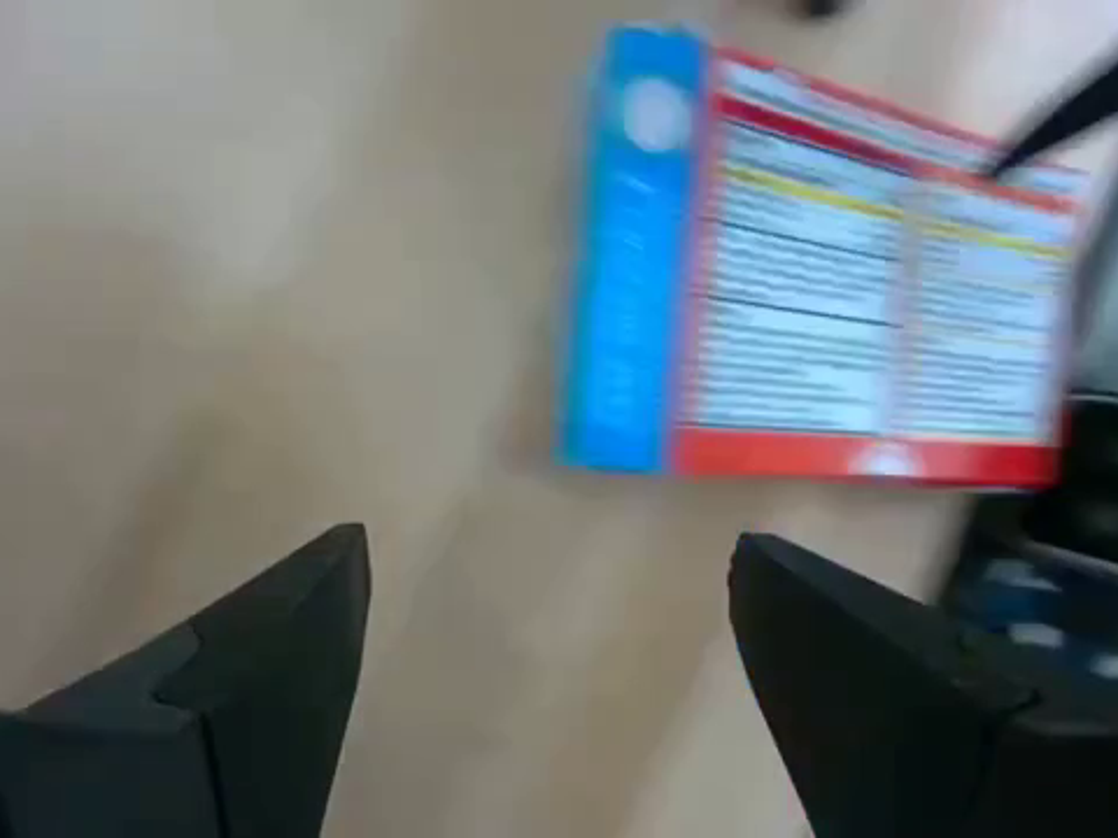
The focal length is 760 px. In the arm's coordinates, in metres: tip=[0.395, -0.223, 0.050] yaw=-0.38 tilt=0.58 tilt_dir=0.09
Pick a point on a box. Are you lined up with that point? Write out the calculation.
Box: at (825, 292)
Spot straight below the gripper: (370, 487)
Gap right in the picture ≈ 0.092 m
Gap up in the picture ≈ 0.043 m
Picture right, in the arm's axes = (cos(yaw), sin(yaw)) = (cos(-0.38), sin(-0.38)) = (0.929, -0.371)
Picture up, in the arm's axes = (-sin(yaw), cos(yaw)) = (0.371, 0.929)
Move = gap right × picture right + gap up × picture up = 0.092 × (0.929, -0.371) + 0.043 × (0.371, 0.929) = (0.101, 0.006) m
Target = tip + move = (0.395, -0.223) + (0.101, 0.006) = (0.496, -0.217) m
Length of the move = √(0.101² + 0.006²) = 0.101 m
Lined up (within 0.02 m)? 0.101 ≥ 0.02, so no
